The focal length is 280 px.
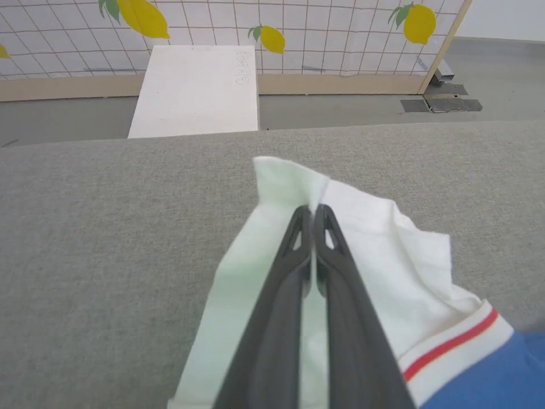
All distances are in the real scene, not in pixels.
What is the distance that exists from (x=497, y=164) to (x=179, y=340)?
0.25 m

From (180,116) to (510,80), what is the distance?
1.05 meters

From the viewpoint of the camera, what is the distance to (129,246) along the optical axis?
0.556 ft

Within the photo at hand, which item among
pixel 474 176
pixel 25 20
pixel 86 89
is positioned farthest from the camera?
pixel 86 89

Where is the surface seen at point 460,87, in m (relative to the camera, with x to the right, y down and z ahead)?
(0.596, -0.372, 0.795)

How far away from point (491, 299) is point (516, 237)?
0.173ft

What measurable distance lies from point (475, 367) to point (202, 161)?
204 millimetres

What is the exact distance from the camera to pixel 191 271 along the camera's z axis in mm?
160

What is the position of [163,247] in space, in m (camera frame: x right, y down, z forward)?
(-0.062, 0.025, 0.168)

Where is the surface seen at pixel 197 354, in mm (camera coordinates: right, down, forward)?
(-35, 70, 136)

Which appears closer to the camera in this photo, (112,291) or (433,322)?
(433,322)

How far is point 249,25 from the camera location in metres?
0.58

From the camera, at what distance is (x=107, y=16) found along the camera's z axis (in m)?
0.56

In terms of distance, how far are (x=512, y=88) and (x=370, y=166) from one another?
39.46 inches

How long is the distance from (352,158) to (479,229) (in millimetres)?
99

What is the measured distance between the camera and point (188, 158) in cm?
20.9

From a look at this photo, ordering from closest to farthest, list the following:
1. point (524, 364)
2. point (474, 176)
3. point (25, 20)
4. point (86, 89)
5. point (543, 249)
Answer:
point (524, 364) → point (543, 249) → point (474, 176) → point (25, 20) → point (86, 89)

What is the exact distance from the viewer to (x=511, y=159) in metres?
0.20

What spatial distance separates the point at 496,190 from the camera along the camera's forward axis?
18.4cm

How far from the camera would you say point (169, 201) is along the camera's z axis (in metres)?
0.19

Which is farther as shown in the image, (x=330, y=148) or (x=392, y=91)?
(x=392, y=91)

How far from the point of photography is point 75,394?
5.20 inches

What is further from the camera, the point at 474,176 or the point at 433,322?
the point at 474,176
